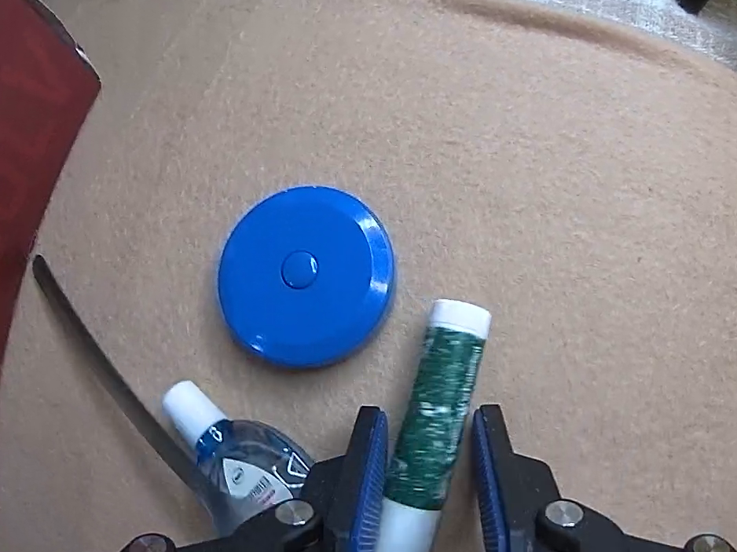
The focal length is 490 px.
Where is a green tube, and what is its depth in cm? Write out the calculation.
Location: (438, 425)
Opposite edges: (399, 430), (459, 447)
Apparent span = √((459 − 399)² + (447 − 430)²) = 62 px
True span ≈ 1.5 cm
Depth = focal length × true span ÷ apparent span = 490 × 1.5 ÷ 62 = 11.9 cm
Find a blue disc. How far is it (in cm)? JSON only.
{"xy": [304, 276], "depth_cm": 12.3}
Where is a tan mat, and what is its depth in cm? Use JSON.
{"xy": [622, 237], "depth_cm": 13.7}
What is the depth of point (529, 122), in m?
0.146
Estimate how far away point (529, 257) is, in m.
0.137
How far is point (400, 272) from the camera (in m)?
0.137
